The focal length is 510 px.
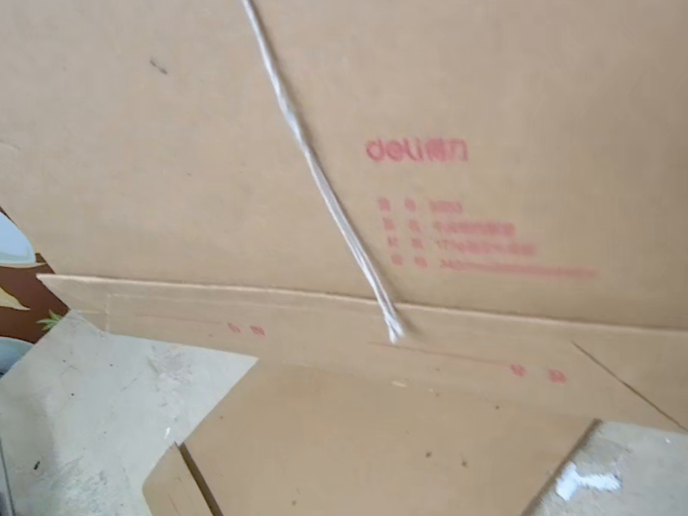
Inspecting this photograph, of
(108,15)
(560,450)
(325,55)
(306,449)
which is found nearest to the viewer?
(325,55)

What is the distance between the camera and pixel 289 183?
0.524 feet

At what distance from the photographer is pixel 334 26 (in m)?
0.124

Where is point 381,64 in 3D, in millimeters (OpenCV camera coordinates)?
(10, -42, 124)

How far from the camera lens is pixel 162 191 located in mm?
189

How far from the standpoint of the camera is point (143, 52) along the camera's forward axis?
156 mm

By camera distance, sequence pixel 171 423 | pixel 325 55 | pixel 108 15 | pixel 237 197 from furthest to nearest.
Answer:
pixel 171 423, pixel 237 197, pixel 108 15, pixel 325 55

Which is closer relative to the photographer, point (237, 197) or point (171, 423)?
point (237, 197)

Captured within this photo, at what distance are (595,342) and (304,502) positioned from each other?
246 mm

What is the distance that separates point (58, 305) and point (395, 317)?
0.639 m

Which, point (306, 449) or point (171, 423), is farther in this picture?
point (171, 423)

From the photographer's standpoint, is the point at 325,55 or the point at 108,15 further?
the point at 108,15

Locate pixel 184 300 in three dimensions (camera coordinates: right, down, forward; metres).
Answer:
(-0.066, 0.018, 0.222)

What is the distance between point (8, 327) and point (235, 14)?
66.3 cm

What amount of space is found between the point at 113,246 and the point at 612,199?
0.624 feet

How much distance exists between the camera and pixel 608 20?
96 mm

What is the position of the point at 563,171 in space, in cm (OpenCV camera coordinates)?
(5.2, -1.9, 11.6)

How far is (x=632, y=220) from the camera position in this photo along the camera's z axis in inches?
4.51

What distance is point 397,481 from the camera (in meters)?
0.300

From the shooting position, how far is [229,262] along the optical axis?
0.645 ft

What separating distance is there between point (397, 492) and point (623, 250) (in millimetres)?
224

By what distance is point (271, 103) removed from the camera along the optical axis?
14.6 cm

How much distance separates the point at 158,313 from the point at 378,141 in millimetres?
146
